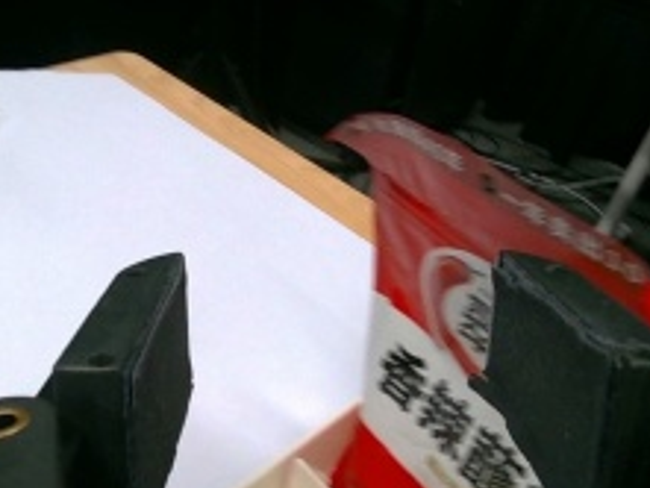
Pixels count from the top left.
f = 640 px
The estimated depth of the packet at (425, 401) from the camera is 276 mm.
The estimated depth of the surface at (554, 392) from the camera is 83 mm.
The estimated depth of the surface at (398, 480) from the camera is 286 mm.
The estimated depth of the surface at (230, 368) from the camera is 400 mm.
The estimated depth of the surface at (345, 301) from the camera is 466 mm.
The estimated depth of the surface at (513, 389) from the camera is 94 mm.
